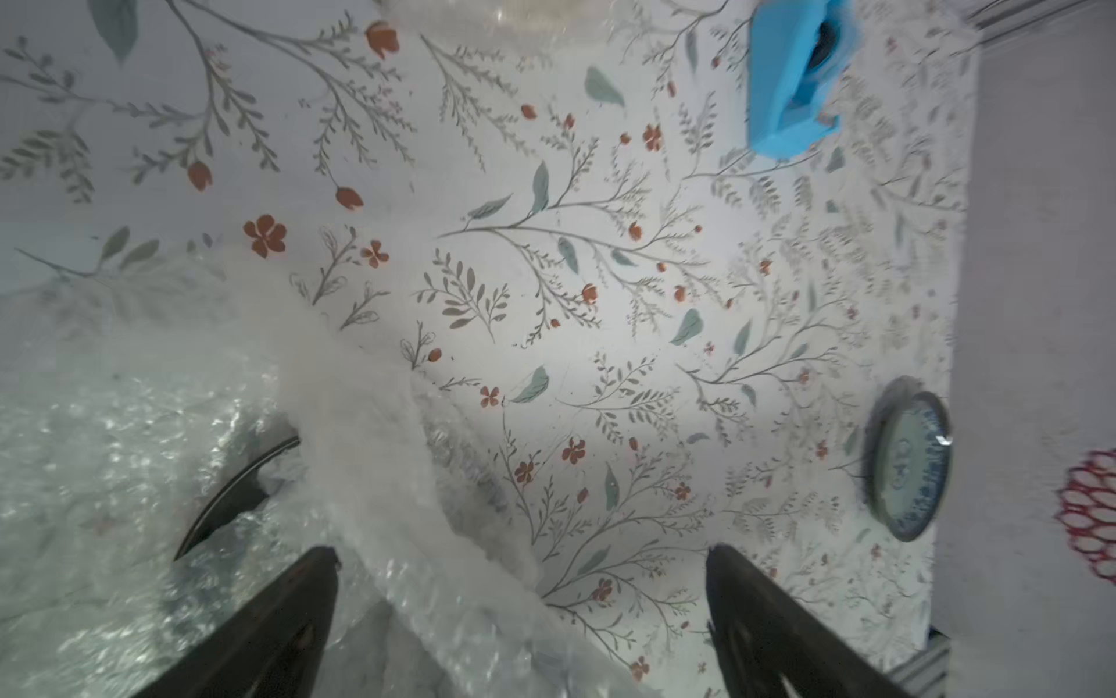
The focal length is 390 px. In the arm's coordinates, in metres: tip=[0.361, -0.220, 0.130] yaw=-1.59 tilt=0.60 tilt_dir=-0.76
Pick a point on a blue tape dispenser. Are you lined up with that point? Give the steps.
Blue tape dispenser: at (804, 32)
Where the gripper would land, going straight down: (441, 437)
Offset right in the picture ≈ 0.237 m
Offset up in the picture ≈ 0.241 m
Picture right, in the arm's axes = (cos(yaw), sin(yaw)) = (cos(-1.59), sin(-1.59)) = (-0.019, -1.000)
Picture up, in the arm's axes = (-sin(yaw), cos(yaw)) = (1.000, -0.019)
Move = offset right · picture right + offset up · picture up = 0.237 · (-0.019, -1.000) + 0.241 · (1.000, -0.019) = (0.236, -0.242) m
Target = tip + move = (0.361, -0.220) + (0.236, -0.242) = (0.597, -0.462) m
Distance to move = √(0.236² + (-0.242)²) = 0.338 m
Lined up (within 0.02 m)? 0.338 ≥ 0.02, so no
